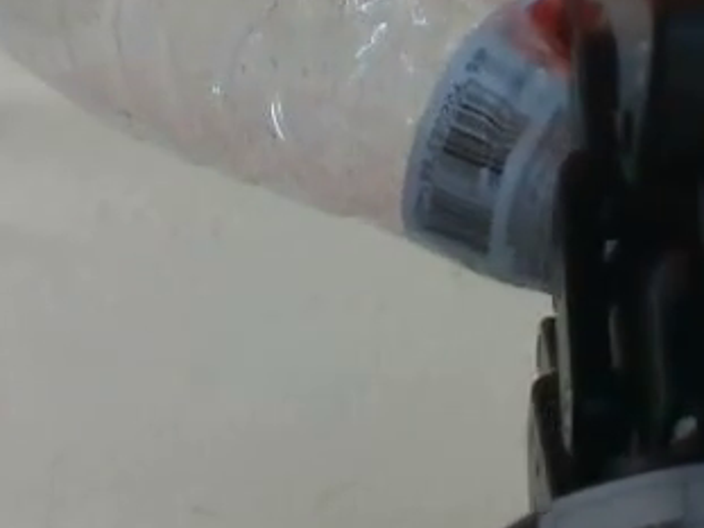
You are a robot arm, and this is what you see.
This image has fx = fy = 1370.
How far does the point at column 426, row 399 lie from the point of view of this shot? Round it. 67 centimeters
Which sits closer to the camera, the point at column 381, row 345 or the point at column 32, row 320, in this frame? The point at column 32, row 320
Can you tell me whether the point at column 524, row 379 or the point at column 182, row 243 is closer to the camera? The point at column 182, row 243
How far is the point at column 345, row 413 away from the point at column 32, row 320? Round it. 17 centimeters
